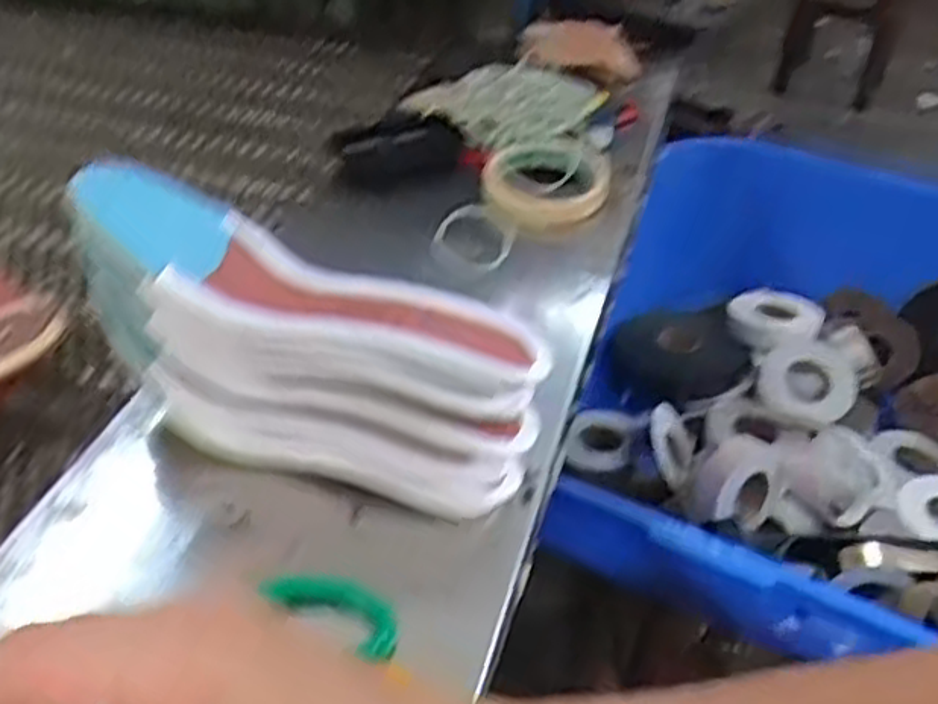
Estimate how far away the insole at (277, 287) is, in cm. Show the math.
Edges: (67, 183), (542, 380)
Physical size: about 24.1 cm
Size in pixels = sqrt((542 - 67)^2 + (380 - 183)^2) = 514 px
Focal length: about 960 px
Distance = focal length * physical size / size in pixels = 960 * 24.1 / 514 = 45.0 cm
